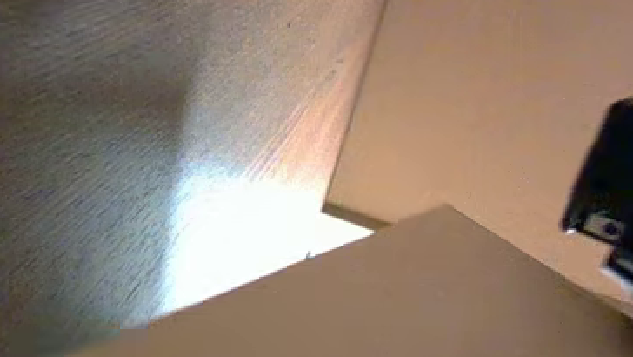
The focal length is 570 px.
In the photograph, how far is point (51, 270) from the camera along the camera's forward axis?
0.404 feet

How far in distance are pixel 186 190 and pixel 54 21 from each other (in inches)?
4.39

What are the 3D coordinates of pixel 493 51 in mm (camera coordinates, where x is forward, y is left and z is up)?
(847, -241, 175)

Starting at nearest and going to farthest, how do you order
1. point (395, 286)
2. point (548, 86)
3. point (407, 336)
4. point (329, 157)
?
1. point (407, 336)
2. point (395, 286)
3. point (329, 157)
4. point (548, 86)

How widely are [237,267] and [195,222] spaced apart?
5.13 inches

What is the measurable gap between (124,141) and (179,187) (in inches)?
2.24

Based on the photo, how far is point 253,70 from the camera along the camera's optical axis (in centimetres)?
24.2

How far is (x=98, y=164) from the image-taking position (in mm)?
130

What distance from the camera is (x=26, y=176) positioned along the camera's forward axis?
0.10 m

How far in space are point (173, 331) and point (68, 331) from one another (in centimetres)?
2.9

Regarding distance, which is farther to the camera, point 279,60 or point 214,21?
point 279,60

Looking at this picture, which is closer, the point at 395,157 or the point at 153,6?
the point at 153,6

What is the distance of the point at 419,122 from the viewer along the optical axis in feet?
2.99

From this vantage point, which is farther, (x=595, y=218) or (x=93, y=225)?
(x=595, y=218)

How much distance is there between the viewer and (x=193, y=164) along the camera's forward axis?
204 mm

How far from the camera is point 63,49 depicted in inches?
4.07

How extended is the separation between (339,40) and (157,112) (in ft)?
1.11

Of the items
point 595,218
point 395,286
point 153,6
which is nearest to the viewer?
point 153,6

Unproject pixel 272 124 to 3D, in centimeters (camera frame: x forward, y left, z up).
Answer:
(31.7, 2.6, 2.9)

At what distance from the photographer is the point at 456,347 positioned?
171 mm

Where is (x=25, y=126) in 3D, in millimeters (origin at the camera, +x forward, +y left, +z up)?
(98, 54, 10)

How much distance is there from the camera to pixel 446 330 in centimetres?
17.7

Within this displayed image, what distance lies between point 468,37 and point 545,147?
188mm
